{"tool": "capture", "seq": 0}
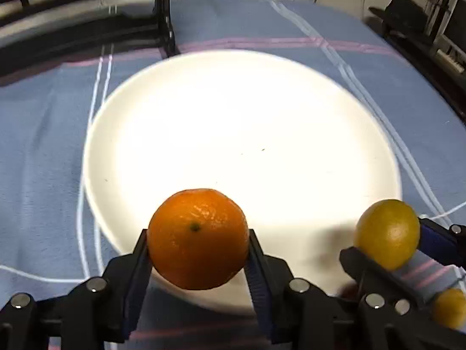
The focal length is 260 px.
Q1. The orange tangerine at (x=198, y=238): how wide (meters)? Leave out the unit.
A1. 0.042

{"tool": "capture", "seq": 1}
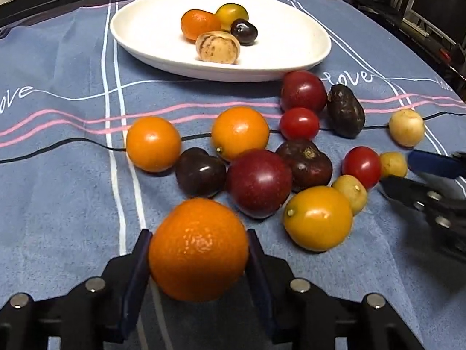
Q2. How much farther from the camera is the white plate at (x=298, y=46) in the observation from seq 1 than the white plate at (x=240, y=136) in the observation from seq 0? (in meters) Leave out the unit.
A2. 0.049

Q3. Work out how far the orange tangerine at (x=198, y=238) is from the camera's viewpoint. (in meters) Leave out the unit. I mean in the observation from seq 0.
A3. 0.096

